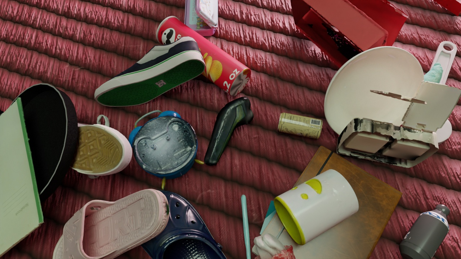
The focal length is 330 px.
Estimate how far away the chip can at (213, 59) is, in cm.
70.8
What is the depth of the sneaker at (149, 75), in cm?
66.9
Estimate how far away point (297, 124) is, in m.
0.619
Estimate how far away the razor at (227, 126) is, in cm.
63.7
